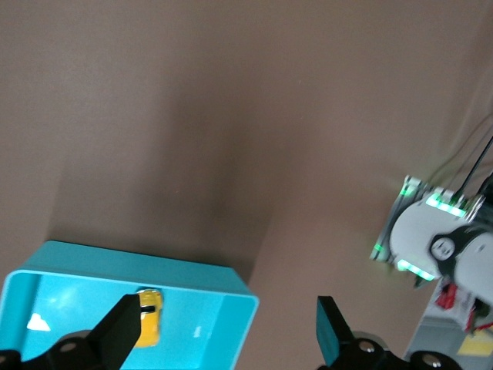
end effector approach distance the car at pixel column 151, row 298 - 307 mm
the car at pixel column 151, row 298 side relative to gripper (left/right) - Left
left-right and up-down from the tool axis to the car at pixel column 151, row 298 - Left 149 mm, down 145 mm
